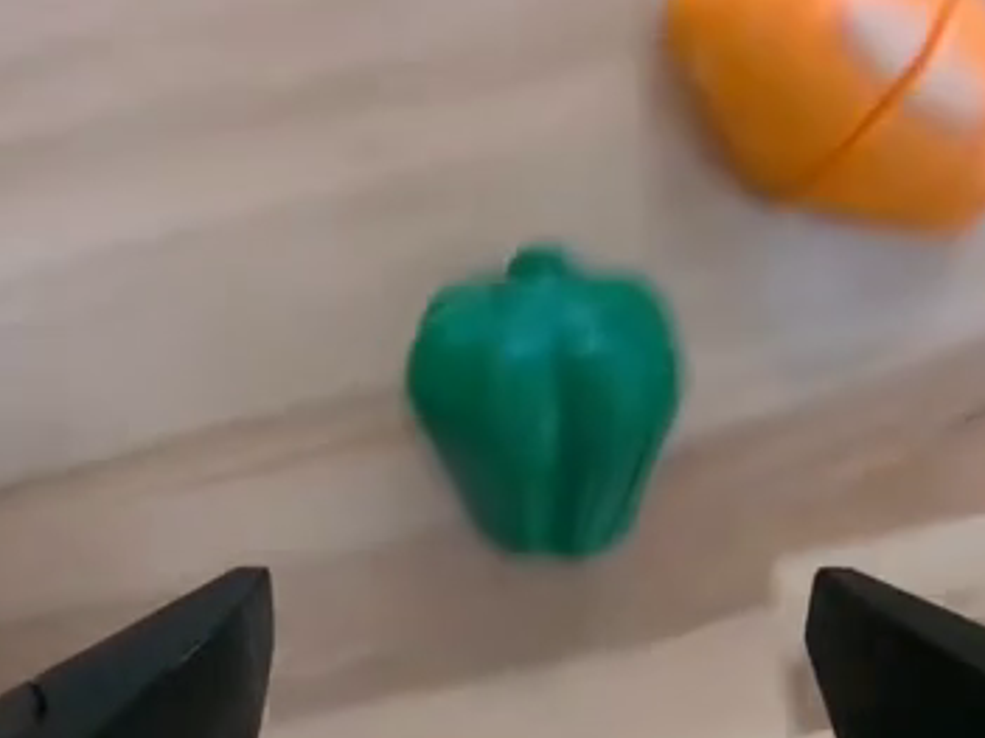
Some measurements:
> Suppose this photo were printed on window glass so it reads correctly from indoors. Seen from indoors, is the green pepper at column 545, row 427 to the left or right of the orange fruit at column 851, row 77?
Left
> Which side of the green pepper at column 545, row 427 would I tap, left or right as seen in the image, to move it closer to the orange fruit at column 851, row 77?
Left
